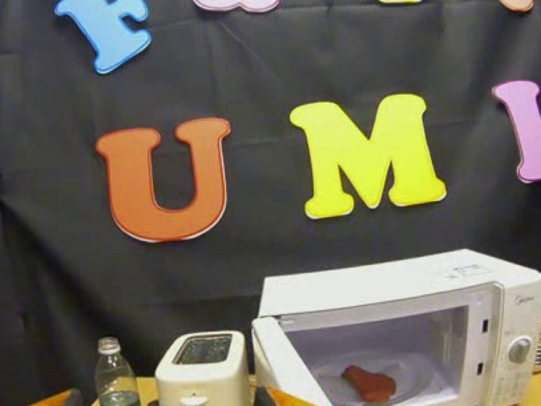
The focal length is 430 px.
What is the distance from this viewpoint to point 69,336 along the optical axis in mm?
918

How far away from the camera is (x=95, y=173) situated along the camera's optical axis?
0.948 meters

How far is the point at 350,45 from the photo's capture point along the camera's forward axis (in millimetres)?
998

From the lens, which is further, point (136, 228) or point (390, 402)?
point (136, 228)

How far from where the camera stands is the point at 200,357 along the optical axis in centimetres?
55.3

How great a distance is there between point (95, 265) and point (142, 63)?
0.583 meters

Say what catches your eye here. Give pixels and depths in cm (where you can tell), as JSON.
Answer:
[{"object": "bottle", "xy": [121, 400], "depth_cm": 47.9}, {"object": "door", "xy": [274, 362]}, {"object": "toaster", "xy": [202, 389], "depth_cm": 49.4}, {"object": "food", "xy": [368, 382], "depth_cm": 58.3}, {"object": "microwave", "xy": [406, 334]}]

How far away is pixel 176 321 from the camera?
36.55 inches

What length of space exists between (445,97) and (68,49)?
3.259ft

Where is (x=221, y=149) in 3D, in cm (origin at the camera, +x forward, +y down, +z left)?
(96.5, -13.9, 11.1)

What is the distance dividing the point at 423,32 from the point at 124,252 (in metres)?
0.997

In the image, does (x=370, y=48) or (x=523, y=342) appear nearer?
(x=523, y=342)

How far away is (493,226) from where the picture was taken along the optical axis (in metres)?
0.953

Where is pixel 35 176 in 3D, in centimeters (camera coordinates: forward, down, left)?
(92.9, -7.7, 57.6)

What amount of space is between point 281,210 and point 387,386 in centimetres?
51.1

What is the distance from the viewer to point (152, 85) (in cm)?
97.1

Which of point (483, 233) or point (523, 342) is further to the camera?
point (483, 233)

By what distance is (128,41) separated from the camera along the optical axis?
981 millimetres
